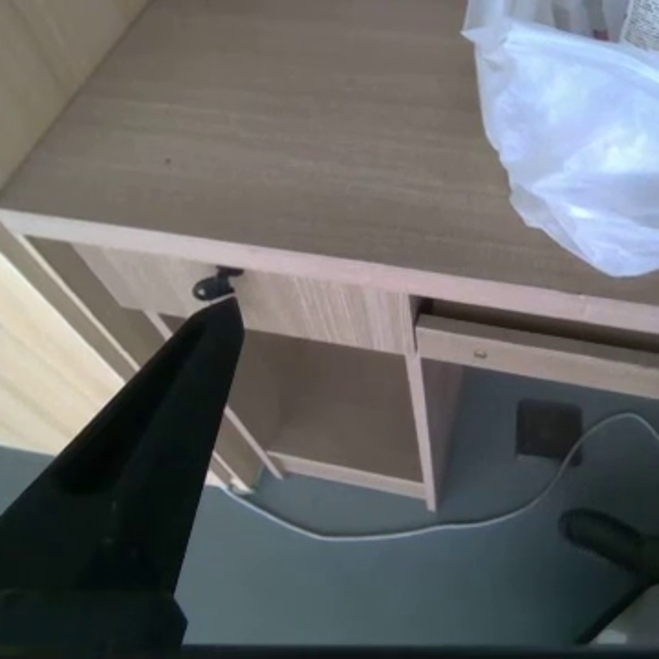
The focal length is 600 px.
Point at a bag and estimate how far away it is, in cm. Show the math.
Pixel: (626, 136)
Edges: (641, 50), (641, 273)
Size in pixels = 273 − 50 = 223 px
Physical size ≈ 12.5 cm
Depth = focal length × physical size ÷ size in pixels = 600 × 12.5 ÷ 223 = 33.6 cm
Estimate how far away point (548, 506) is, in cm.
103.1
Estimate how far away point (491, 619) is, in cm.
94.9
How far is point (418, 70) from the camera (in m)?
0.52
